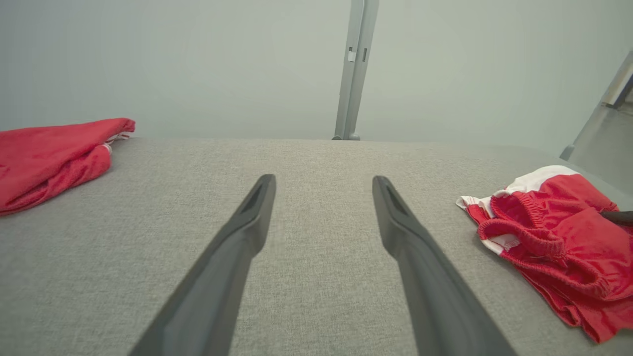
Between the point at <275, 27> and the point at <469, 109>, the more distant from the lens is the point at <469, 109>.
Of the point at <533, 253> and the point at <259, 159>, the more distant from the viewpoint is the point at <259, 159>.
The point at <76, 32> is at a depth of 54.2 cm.
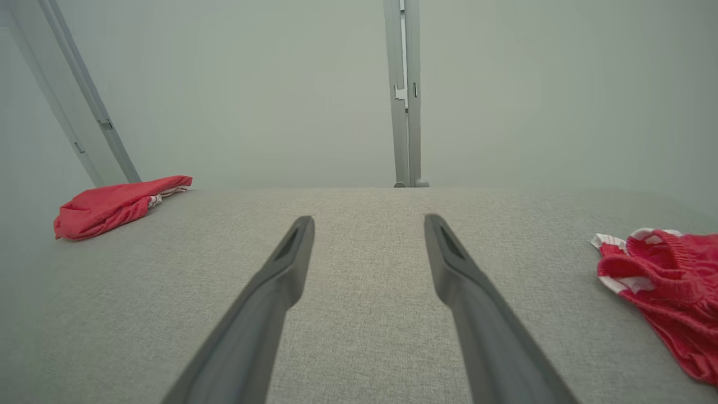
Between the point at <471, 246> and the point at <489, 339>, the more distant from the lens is the point at <471, 246>.
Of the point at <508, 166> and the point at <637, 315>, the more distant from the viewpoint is the point at <508, 166>.
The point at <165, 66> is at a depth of 79.8 cm.
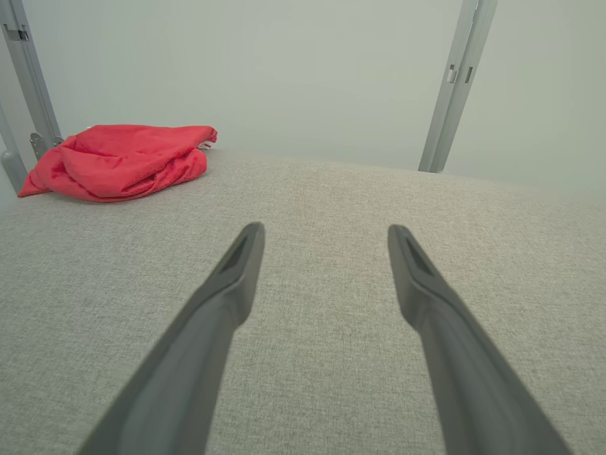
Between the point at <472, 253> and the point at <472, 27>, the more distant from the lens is the point at <472, 27>.
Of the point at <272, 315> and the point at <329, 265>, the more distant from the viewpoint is the point at <329, 265>.
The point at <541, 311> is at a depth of 23.9 cm.
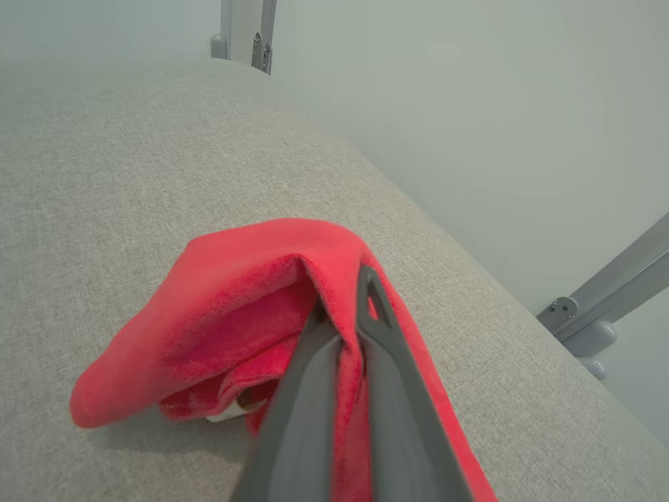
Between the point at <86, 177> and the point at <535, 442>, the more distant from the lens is the point at <86, 177>.
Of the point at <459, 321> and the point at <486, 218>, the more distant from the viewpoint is the point at <486, 218>.
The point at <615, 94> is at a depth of 42.5 cm.
